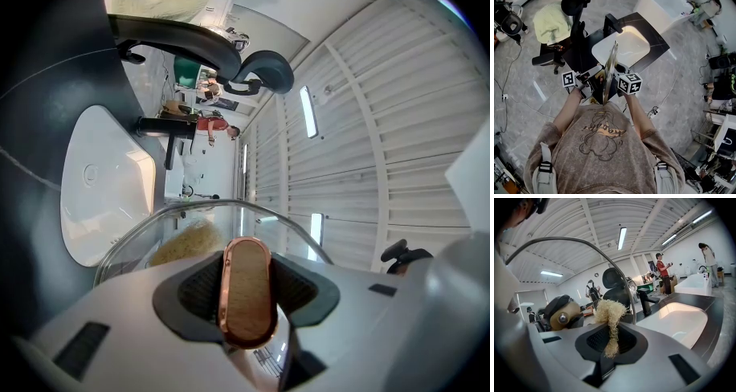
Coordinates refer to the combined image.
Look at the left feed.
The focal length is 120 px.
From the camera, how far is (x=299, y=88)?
2185 millimetres

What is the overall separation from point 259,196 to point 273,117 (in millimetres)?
2486

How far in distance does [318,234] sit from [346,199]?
25.62 inches

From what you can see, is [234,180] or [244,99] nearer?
[244,99]

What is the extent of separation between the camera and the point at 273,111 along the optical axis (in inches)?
125.06

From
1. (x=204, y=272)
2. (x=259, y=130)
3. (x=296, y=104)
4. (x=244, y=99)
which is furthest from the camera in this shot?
(x=259, y=130)

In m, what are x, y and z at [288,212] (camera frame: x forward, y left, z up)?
(2.586, -0.973, -0.390)

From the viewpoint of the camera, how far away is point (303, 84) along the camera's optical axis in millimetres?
2051

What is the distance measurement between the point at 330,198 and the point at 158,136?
215.1cm

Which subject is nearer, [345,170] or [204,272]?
[204,272]

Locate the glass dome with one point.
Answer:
(135, 237)

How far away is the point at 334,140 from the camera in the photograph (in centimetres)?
159.4

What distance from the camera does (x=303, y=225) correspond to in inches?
86.11

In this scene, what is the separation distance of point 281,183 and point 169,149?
2.653m

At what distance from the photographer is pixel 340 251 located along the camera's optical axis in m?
1.430

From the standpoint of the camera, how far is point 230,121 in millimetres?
4269

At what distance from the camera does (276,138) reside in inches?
122.17

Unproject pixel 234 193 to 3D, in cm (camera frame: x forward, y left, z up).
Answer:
(463.2, 41.9, 7.7)
